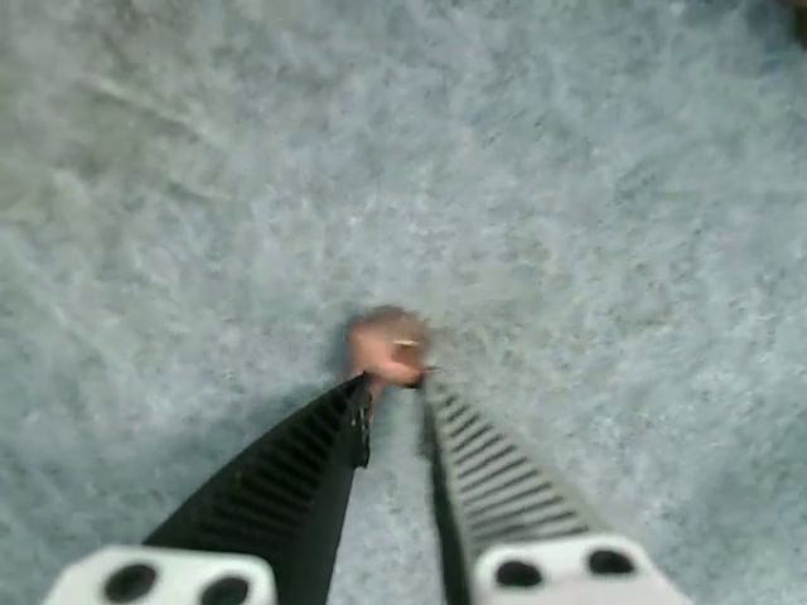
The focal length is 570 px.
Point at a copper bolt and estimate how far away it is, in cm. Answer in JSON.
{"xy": [387, 347], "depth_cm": 11.9}
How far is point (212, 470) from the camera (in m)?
0.136
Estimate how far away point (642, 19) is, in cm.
11.2
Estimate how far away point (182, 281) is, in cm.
11.5
